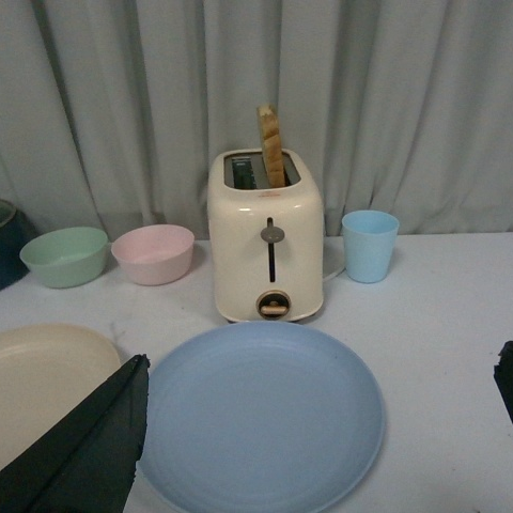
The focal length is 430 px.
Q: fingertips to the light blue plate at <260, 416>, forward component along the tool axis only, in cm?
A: 20.2
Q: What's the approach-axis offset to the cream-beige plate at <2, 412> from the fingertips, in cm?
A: 21.0
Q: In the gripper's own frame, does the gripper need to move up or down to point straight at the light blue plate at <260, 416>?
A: down
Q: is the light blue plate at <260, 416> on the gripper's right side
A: no
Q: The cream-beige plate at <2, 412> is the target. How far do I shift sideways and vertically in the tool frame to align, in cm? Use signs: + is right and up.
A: [-27.5, -26.9]
